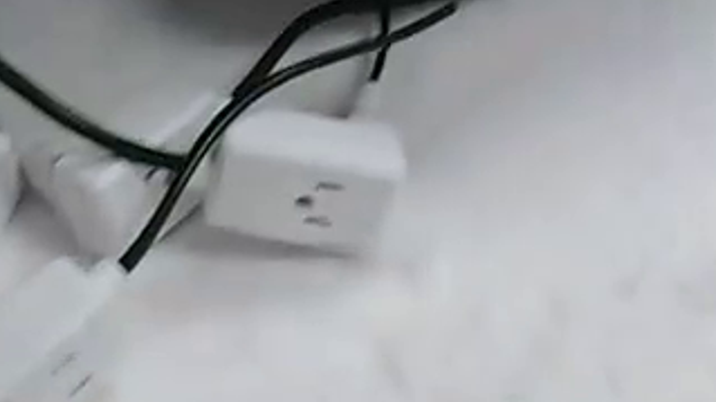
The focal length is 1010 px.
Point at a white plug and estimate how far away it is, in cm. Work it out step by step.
Location: (301, 180)
Opposite edges: (216, 166), (399, 192)
Apparent size = sqrt((399 - 216)^2 + (192 - 166)^2) = 185 px
Actual size ≈ 4.8 cm
Distance = focal length * actual size / apparent size = 1010 * 4.8 / 185 = 26.2 cm
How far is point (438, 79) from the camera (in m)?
0.331
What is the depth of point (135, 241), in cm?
25.5
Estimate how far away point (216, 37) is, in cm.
35.1
